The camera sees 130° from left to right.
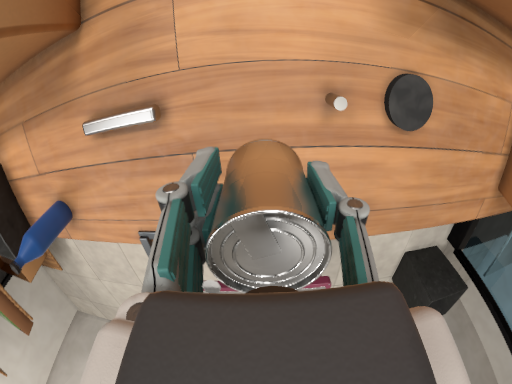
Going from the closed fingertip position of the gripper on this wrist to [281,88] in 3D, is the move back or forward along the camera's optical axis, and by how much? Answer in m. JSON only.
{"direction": "forward", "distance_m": 0.180}

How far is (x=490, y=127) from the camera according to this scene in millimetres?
309

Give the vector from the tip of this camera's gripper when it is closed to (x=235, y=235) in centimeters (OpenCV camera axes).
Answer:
(-1.4, 2.0, -3.8)

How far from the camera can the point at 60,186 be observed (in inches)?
15.93

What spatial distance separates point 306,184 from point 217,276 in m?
0.07

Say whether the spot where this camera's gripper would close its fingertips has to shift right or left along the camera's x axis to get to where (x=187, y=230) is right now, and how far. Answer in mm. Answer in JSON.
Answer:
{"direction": "left", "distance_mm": 34}

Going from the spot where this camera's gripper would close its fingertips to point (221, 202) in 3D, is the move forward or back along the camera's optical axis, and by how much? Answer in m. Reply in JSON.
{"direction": "back", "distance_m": 0.023}

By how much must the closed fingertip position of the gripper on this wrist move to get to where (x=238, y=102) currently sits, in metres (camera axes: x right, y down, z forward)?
(-0.032, -0.134, 0.192)

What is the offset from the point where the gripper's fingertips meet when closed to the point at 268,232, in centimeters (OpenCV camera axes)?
(-0.1, 1.8, -4.2)

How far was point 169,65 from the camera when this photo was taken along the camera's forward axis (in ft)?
0.95

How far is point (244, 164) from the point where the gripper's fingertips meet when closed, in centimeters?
1.9

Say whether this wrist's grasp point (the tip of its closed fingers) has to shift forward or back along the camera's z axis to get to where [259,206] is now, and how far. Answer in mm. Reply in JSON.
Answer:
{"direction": "back", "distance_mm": 46}

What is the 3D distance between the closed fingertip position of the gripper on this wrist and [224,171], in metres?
0.26

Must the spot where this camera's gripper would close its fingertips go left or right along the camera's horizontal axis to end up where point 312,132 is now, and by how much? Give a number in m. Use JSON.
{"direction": "right", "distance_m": 0.085}

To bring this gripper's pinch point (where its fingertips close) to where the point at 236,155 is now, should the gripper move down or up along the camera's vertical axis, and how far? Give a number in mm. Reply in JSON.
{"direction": "up", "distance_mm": 23}

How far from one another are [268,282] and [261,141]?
0.299ft

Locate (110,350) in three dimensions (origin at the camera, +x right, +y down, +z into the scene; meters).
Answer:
(-0.029, 0.032, 0.031)

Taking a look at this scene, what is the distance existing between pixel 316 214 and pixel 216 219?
1.75 inches

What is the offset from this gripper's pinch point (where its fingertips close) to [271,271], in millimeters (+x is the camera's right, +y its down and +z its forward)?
(2, 41, -25)

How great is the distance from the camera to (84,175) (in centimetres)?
39.0
